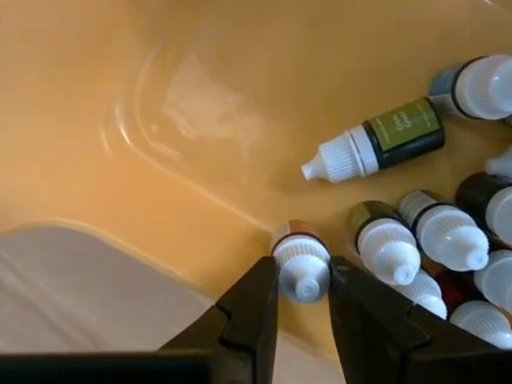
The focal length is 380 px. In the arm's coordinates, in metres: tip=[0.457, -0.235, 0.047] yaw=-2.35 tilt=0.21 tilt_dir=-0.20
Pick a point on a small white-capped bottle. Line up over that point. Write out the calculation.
Small white-capped bottle: at (301, 266)
Where the gripper would land: (306, 270)
Offset right in the picture ≈ -0.001 m
Offset up in the picture ≈ 0.004 m
Picture right, in the arm's axes = (cos(yaw), sin(yaw)) = (cos(-2.35), sin(-2.35)) = (-0.703, -0.711)
Picture up, in the arm's axes = (-sin(yaw), cos(yaw)) = (0.711, -0.703)
Move = offset right · picture right + offset up · picture up = -0.001 · (-0.703, -0.711) + 0.004 · (0.711, -0.703) = (0.004, -0.002) m
Goal = tip + move = (0.457, -0.235) + (0.004, -0.002) = (0.461, -0.237) m
Length of the move = √(0.004² + (-0.002)²) = 0.004 m
Lined up already (within 0.02 m)? 0.004 < 0.02, so yes
